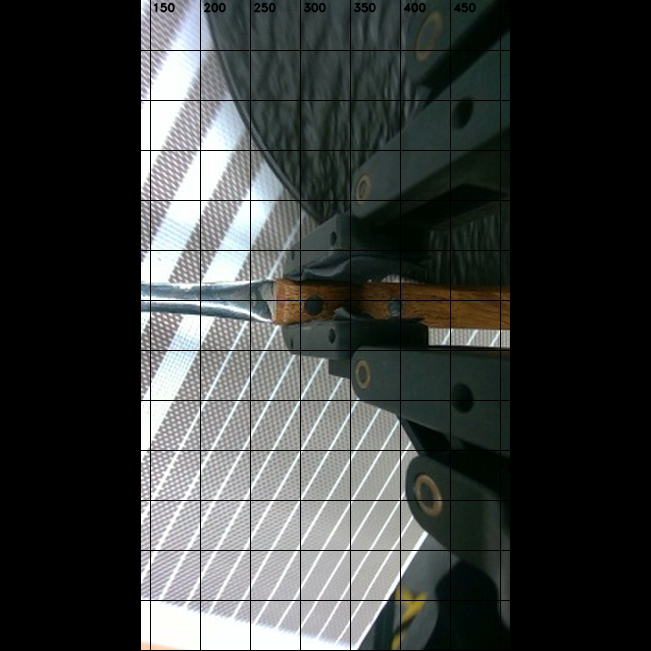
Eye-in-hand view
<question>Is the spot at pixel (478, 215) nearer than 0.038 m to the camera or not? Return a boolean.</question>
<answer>False</answer>
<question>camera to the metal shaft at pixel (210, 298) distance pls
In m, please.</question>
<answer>0.099 m.</answer>
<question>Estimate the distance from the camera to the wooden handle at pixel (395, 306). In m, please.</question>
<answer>0.101 m.</answer>
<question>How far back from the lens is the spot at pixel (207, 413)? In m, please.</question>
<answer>0.149 m.</answer>
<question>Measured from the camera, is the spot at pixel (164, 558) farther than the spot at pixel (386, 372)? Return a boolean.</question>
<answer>True</answer>
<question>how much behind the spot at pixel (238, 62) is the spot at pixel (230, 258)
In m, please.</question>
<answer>0.031 m.</answer>
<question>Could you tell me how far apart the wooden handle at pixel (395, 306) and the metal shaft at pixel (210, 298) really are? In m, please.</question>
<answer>0.055 m.</answer>
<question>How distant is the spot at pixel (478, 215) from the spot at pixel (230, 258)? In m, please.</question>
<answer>0.096 m.</answer>
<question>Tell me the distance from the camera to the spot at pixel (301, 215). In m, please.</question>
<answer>0.140 m.</answer>
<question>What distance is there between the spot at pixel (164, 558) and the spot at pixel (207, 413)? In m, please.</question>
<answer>0.077 m.</answer>
